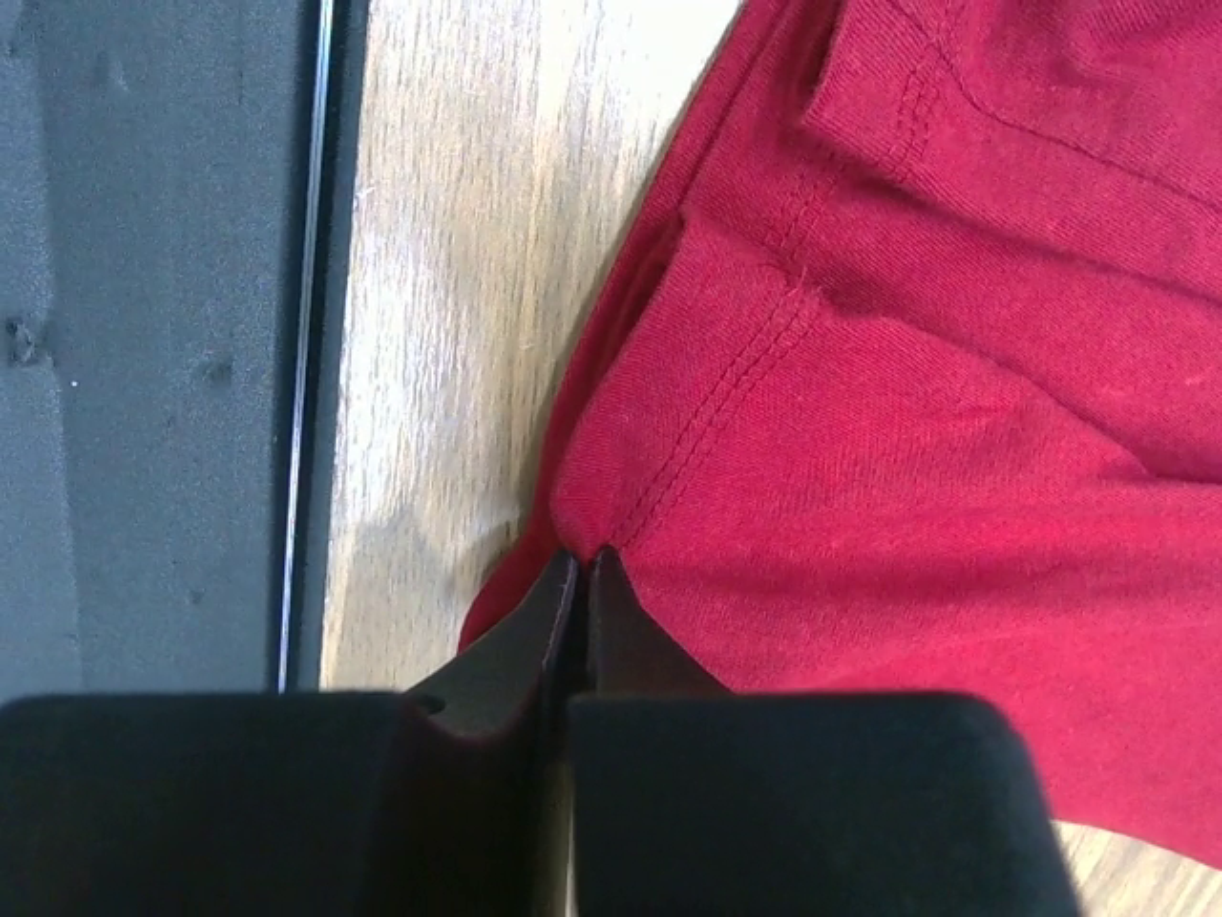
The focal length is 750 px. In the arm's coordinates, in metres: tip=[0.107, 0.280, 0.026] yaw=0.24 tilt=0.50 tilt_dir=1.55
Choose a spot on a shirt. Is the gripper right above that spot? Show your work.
Shirt: at (917, 440)
Spot straight below the gripper: (582, 543)
Error right in the picture: about 0.071 m
Error up in the picture: about 0.018 m
Picture right, in the arm's axes = (cos(yaw), sin(yaw)) = (cos(0.24), sin(0.24)) = (0.971, 0.238)
Picture up, in the arm's axes = (-sin(yaw), cos(yaw)) = (-0.238, 0.971)
Move = error right * picture right + error up * picture up = 0.071 * (0.971, 0.238) + 0.018 * (-0.238, 0.971) = (0.065, 0.034) m
Goal = tip + move = (0.107, 0.280) + (0.065, 0.034) = (0.172, 0.314) m
Length of the move = sqrt(0.065^2 + 0.034^2) = 0.073 m
Lined up (within 0.02 m)? 0.073 >= 0.02, so no
